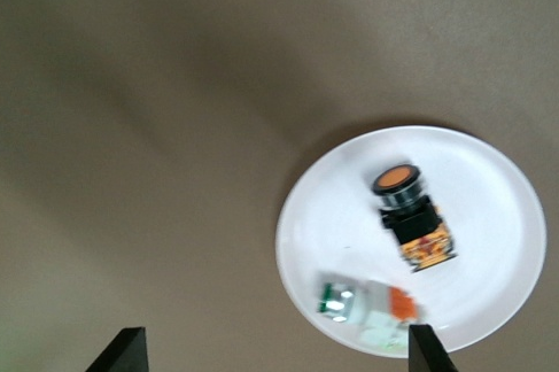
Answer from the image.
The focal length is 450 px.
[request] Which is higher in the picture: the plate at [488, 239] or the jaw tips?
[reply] The plate at [488, 239].
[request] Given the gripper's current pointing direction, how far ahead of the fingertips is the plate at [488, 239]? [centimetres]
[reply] 14.9 cm.
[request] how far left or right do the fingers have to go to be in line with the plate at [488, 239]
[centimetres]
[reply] Right 14.1 cm.
